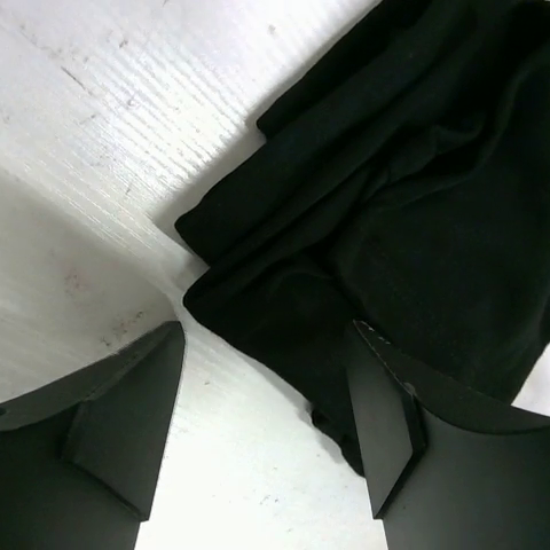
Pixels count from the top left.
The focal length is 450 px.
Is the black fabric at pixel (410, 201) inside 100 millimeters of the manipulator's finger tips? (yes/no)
Yes
